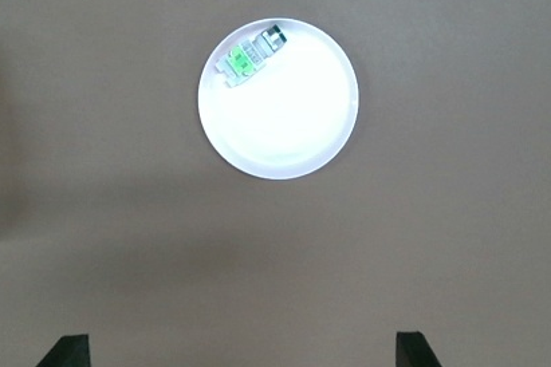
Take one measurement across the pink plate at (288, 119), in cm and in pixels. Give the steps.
Real size ≈ 18.5 cm
Edge pixels: (197, 99), (358, 99)
Size in pixels = 358 - 197 = 161 px
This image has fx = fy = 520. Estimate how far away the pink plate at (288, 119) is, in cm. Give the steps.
Distance from the camera = focal length * real size / size in pixels = 520 * 18.5 / 161 = 59.8 cm
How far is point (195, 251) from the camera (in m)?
0.635
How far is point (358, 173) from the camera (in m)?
0.621
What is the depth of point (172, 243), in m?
0.635
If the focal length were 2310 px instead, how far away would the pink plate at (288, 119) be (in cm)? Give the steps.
Distance from the camera = focal length * real size / size in pixels = 2310 * 18.5 / 161 = 265.4 cm
